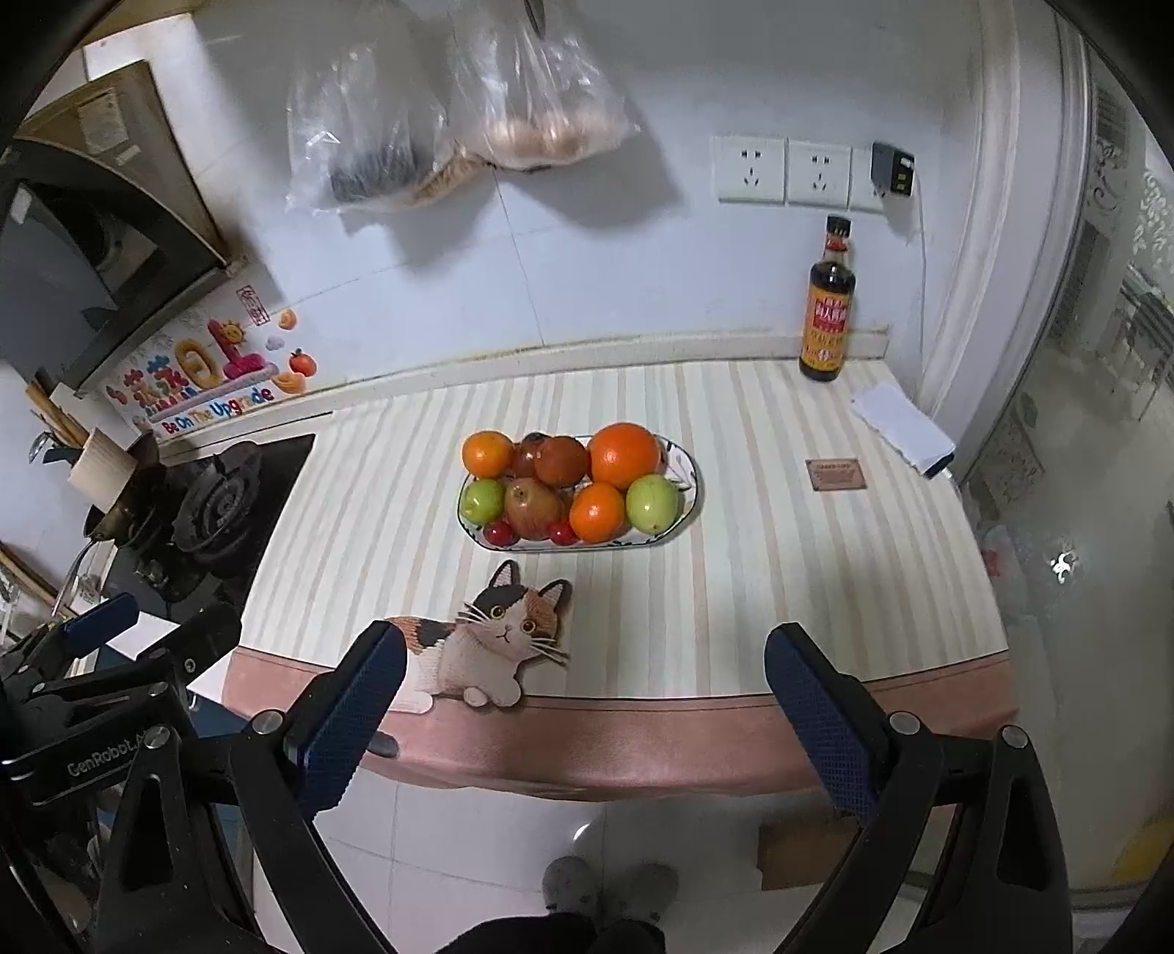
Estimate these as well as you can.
In this gripper camera view, is the orange at 625,452 narrow enough to fit between fingers that open to 33 mm? Answer yes or no.
no
As seen in the frame, should the fruit plate at 679,465 be carried up or down to reach the sauce bottle?
up
If the orange at 625,452 were picked up and set down at the sauce bottle, which way would it have moved across the image: left or right?
right
Relative to the sauce bottle, which way is the smaller red fruit at 560,531 in the photo: right or left?
left
Direction in the image for moving the smaller red fruit at 560,531 to the sauce bottle? Answer up or down.
up
